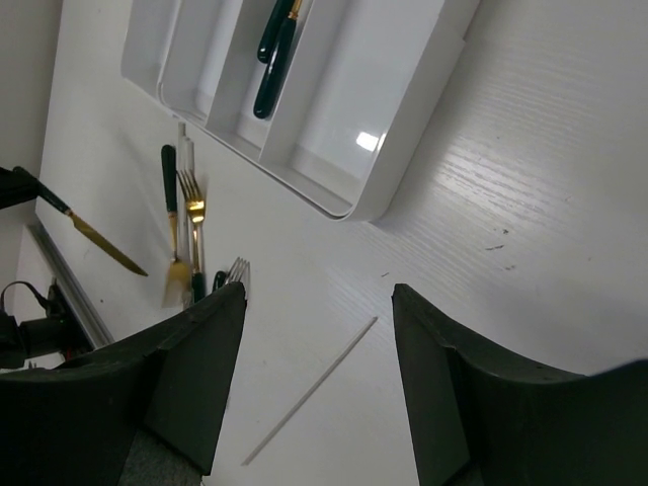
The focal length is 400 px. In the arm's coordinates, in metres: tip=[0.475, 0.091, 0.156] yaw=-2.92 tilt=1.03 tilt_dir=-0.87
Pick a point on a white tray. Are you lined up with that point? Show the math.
White tray: pixel (375, 61)
Going straight down, the gripper lands at: (454, 268)
Error right in the picture ≈ -0.055 m
Error up in the picture ≈ 0.147 m
Picture right, in the arm's axes = (cos(yaw), sin(yaw)) = (cos(-2.92), sin(-2.92)) = (-0.976, -0.220)
Picture up, in the arm's axes = (-sin(yaw), cos(yaw)) = (0.220, -0.976)
Move = error right × picture right + error up × picture up = -0.055 × (-0.976, -0.220) + 0.147 × (0.220, -0.976) = (0.086, -0.131) m
Goal = tip + move = (0.475, 0.091) + (0.086, -0.131) = (0.561, -0.040) m
Distance to move = √(0.086² + (-0.131)²) = 0.157 m
Lined up (within 0.02 m)? 0.157 ≥ 0.02, so no
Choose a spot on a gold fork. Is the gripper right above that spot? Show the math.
Gold fork: pixel (194, 201)
Going straight down, the gripper lands at: (454, 268)
Error right in the picture ≈ -0.289 m
Error up in the picture ≈ 0.058 m
Picture right, in the arm's axes = (cos(yaw), sin(yaw)) = (cos(-2.92), sin(-2.92)) = (-0.976, -0.220)
Picture up, in the arm's axes = (-sin(yaw), cos(yaw)) = (0.220, -0.976)
Move = error right × picture right + error up × picture up = -0.289 × (-0.976, -0.220) + 0.058 × (0.220, -0.976) = (0.295, 0.007) m
Goal = tip + move = (0.475, 0.091) + (0.295, 0.007) = (0.770, 0.098) m
Distance to move = √(0.295² + 0.007²) = 0.295 m
Lined up (within 0.02 m)? 0.295 ≥ 0.02, so no
